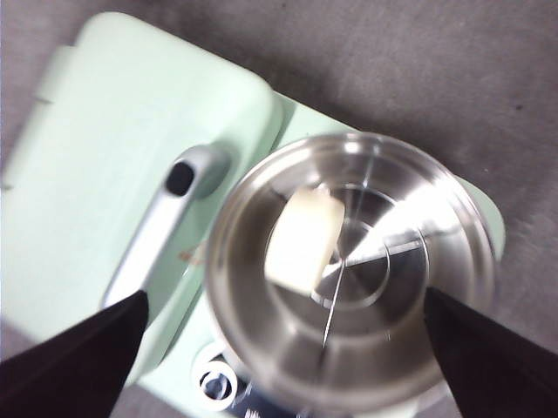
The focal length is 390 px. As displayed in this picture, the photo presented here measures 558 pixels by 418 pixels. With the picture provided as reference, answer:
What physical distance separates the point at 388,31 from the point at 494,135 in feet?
0.415

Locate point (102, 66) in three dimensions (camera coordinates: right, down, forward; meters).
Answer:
(-0.134, -0.103, 0.288)

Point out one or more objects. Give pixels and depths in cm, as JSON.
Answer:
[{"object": "plain cream bun", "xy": [300, 239], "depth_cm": 22.0}]

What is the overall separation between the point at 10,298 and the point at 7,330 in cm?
13.3

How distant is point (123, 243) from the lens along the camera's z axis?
0.922ft

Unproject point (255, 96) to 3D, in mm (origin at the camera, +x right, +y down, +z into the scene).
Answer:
(-21, -77, 270)

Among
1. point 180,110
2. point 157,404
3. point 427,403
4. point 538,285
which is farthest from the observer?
point 157,404

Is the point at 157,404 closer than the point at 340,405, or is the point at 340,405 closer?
the point at 340,405

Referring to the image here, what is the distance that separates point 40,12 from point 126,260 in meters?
0.314

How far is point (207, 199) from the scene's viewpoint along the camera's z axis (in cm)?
27.2

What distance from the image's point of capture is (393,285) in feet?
0.850

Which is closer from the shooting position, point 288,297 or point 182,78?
point 288,297

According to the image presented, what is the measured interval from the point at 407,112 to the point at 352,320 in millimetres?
187

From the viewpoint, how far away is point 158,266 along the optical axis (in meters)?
0.247

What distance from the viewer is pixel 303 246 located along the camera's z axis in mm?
219

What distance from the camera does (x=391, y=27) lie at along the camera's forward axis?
1.126 ft

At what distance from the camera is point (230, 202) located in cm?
21.0

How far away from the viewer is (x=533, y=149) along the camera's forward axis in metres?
0.324
